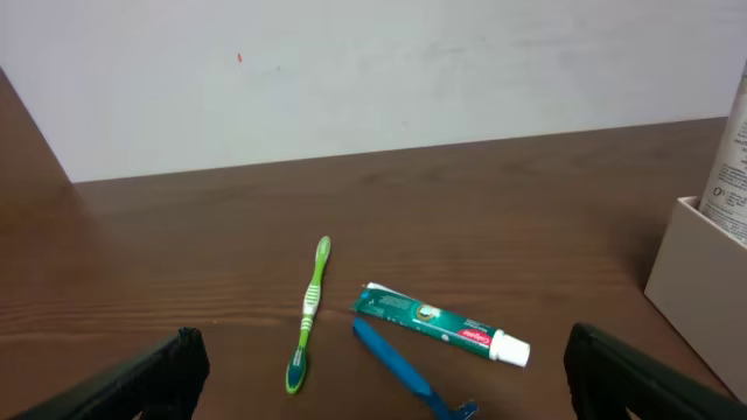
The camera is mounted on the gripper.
Sideways move to line up with the teal toothpaste tube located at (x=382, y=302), please.
Right: 5 mm
How far must the jaws travel forward to reach the level of the blue razor?
139 mm
The teal toothpaste tube: still ahead of the fingertips after they advance 230 mm in the direction they face?
No
